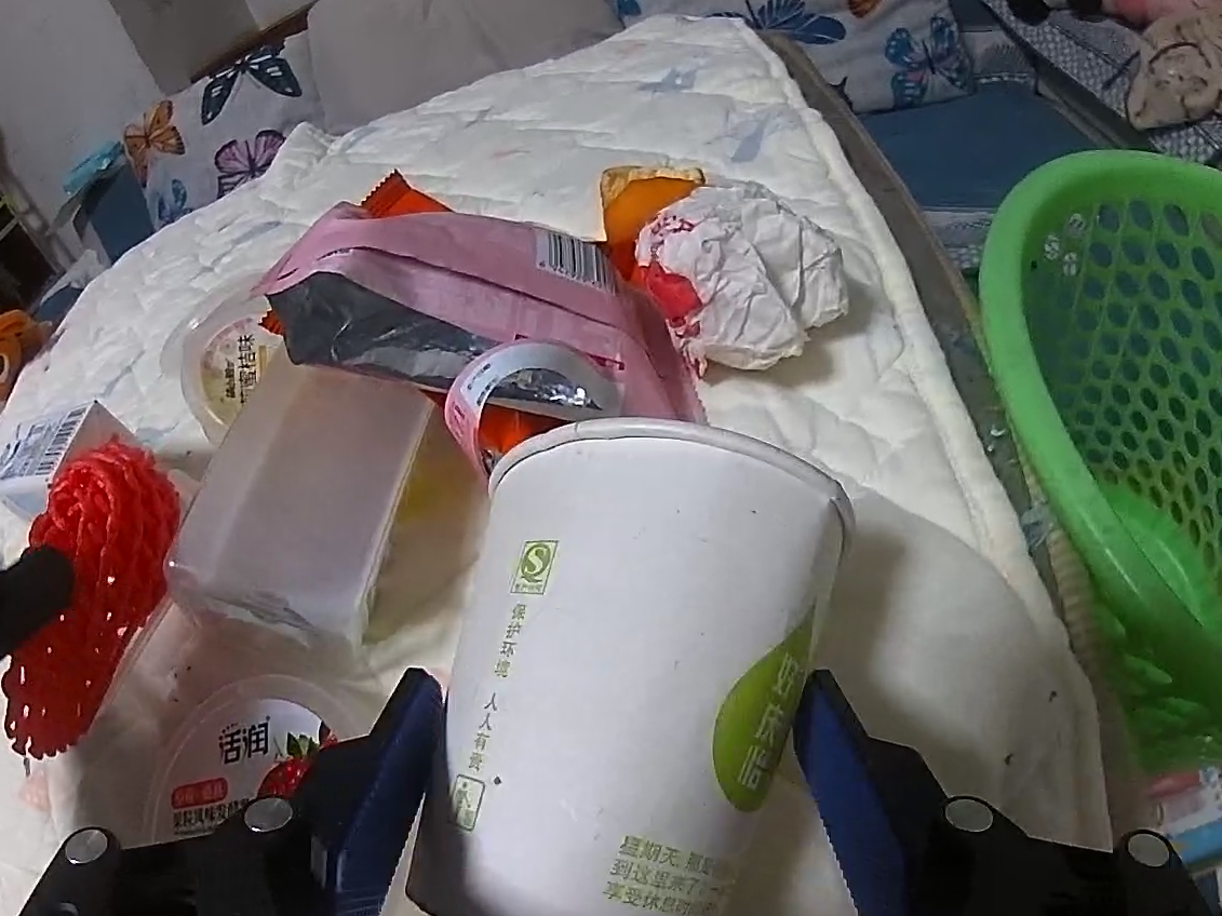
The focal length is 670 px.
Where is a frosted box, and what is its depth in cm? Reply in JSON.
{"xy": [297, 506], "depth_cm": 15.1}
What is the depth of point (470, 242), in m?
0.159
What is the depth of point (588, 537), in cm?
9.9
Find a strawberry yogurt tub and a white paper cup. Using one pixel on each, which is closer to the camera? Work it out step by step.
Strawberry yogurt tub: pixel (244, 766), depth ≈ 14.1 cm
White paper cup: pixel (644, 678), depth ≈ 9.0 cm
Depths: 9.0 < 14.1
Closer to the camera: white paper cup
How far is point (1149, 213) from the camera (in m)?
0.204
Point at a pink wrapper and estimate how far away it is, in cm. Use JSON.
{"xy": [461, 291], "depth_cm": 15.4}
